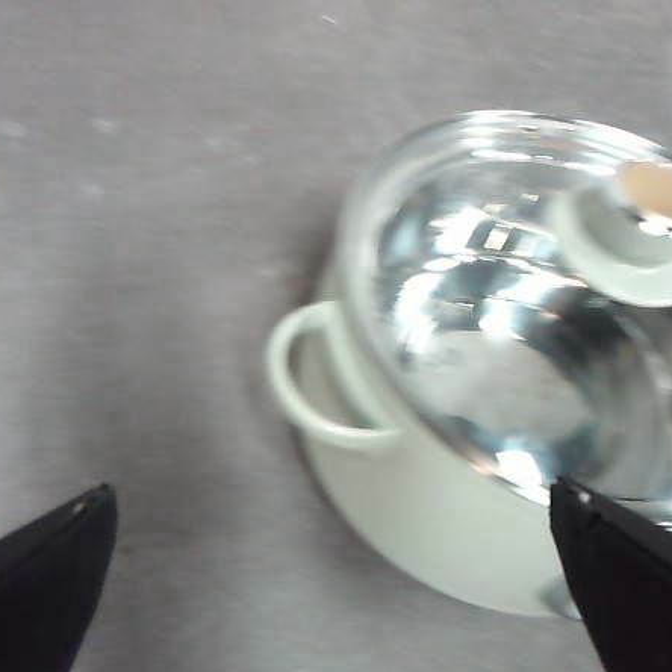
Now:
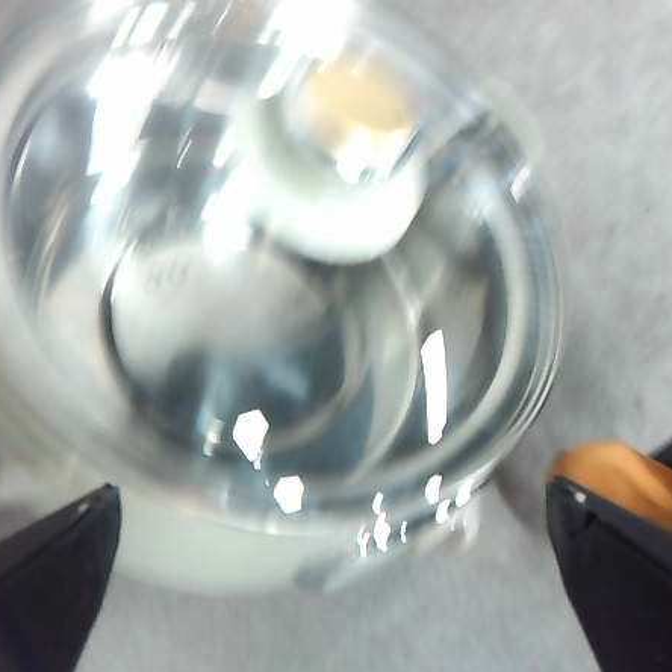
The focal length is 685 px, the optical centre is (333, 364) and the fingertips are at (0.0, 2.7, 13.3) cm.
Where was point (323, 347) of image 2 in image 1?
[577, 426]
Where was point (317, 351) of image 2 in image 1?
[571, 429]
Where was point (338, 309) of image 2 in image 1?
[595, 397]
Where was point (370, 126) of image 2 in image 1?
out of view
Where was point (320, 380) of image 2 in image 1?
[572, 452]
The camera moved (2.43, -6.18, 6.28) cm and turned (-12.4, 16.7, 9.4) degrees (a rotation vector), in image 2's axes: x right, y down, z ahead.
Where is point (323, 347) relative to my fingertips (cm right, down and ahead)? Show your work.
In image 1: (577, 426)
Lens distortion: small
With the camera's turn undone = (577, 426) rotated by (12.4, -16.7, -9.4) degrees = (364, 255)
Parallax in y = 255 - 347 = -92 px
Pixels from centre = 255 - 364 = -109 px
Depth = (focal length * move down - pixels from centre * move ahead) / parallax = (685 * (-6.18) - (-109) * 6.28) / (-92) = (-4233.3 - (-684.52)) / (-92) = -3548.78 / (-92) = 38.6 cm
Right of the camera = (x - centre x) * depth / focal length = (323 - 333) * 38.6 / 685 = -0.6 cm
Down from the camera = (y - centre y) * depth / focal length = (347 - 364) * 38.6 / 685 = -1.0 cm
From the fingertips = (right, down, depth) - fingertips = (-0.6, -1.0, 38.6) - (0.0, 2.7, 13.3) = (-0.6, -3.7, 25.3) cm
Would closing now pinch that exact spot? no
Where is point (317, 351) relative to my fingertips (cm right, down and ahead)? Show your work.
In image 1: (571, 429)
Lens distortion: small
With the camera's turn undone = (571, 429) rotated by (12.4, -16.7, -9.4) degrees = (359, 258)
Parallax in y = 258 - 351 = -93 px
Pixels from centre = 258 - 364 = -106 px
Depth = (focal length * move down - pixels from centre * move ahead) / parallax = (685 * (-6.18) - (-106) * 6.28) / (-93) = (-4233.3 - (-665.68)) / (-93) = -3567.62 / (-93) = 38.4 cm
Right of the camera = (x - centre x) * depth / focal length = (317 - 333) * 38.4 / 685 = -0.9 cm
Down from the camera = (y - centre y) * depth / focal length = (351 - 364) * 38.4 / 685 = -0.7 cm
From the fingertips = (right, down, depth) - fingertips = (-0.9, -0.7, 38.4) - (0.0, 2.7, 13.3) = (-0.9, -3.4, 25.1) cm
Would closing now pinch that exact spot? no
